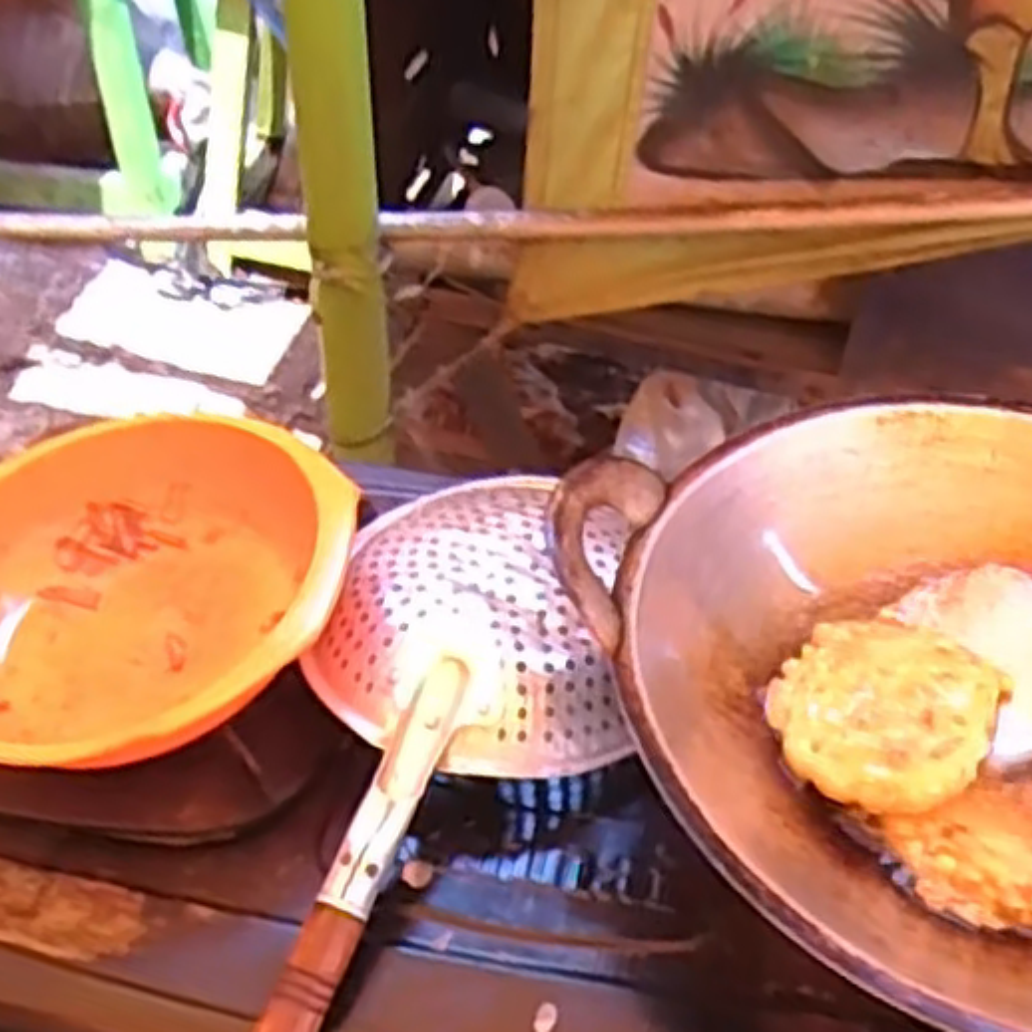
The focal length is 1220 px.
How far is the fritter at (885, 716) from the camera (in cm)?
52.0
